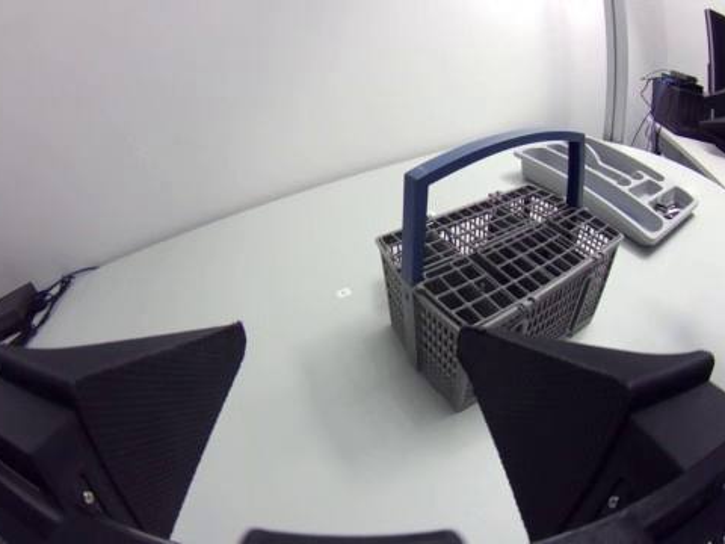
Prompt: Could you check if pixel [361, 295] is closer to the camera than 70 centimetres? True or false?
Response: True

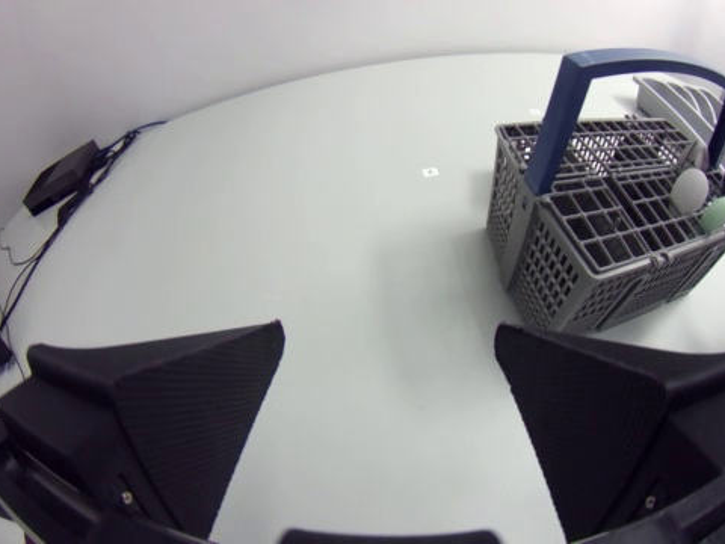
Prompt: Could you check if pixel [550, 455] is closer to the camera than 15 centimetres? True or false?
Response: True

